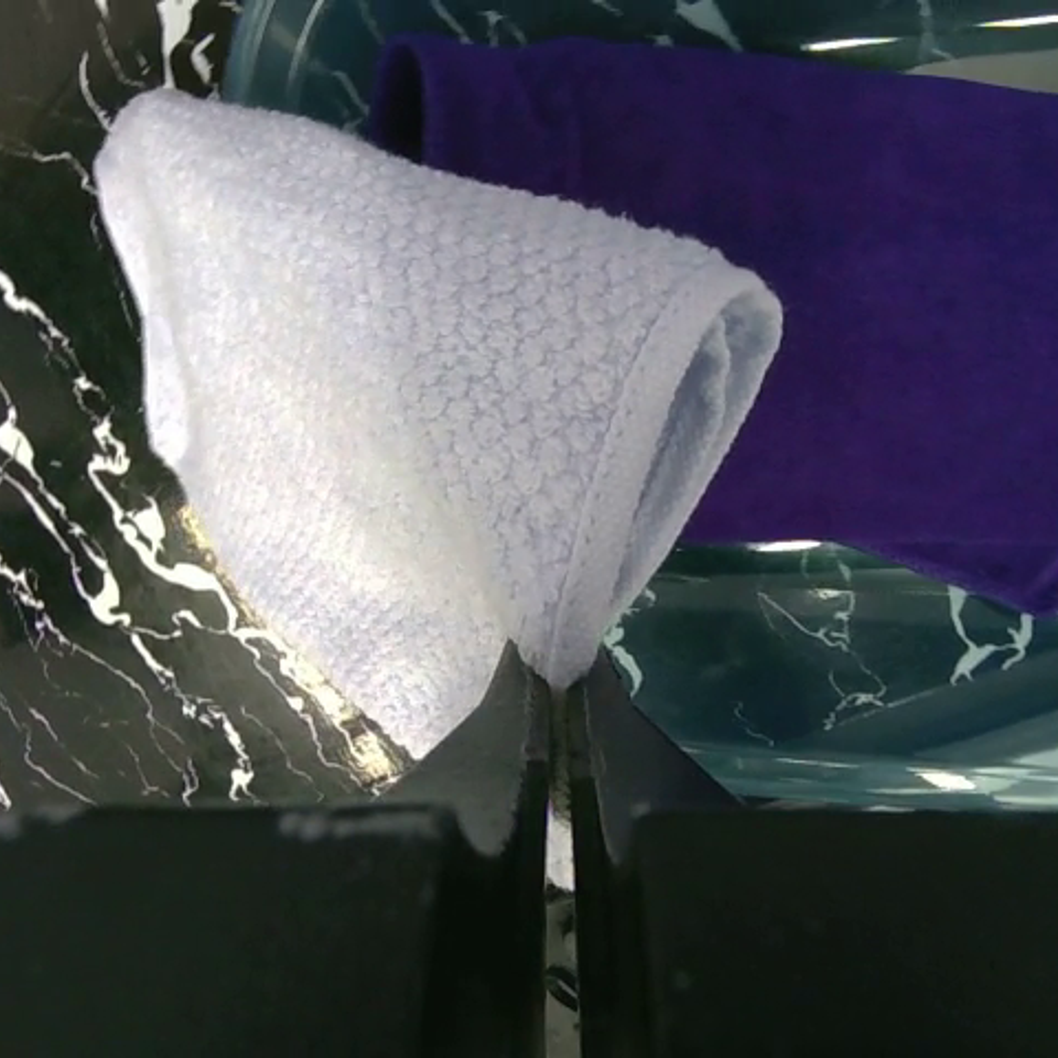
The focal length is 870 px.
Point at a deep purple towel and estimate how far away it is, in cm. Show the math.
Pixel: (1019, 276)
Opposite edges: (796, 537), (846, 68)
Span in pixels = √((846 - 796)² + (537 - 68)²) = 472 px
Physical span ≈ 14.4 cm
Depth = focal length · physical span / span in pixels = 870 · 14.4 / 472 = 26.5 cm
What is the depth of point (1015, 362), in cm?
25.7
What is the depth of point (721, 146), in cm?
24.8
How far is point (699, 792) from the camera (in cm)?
8.1
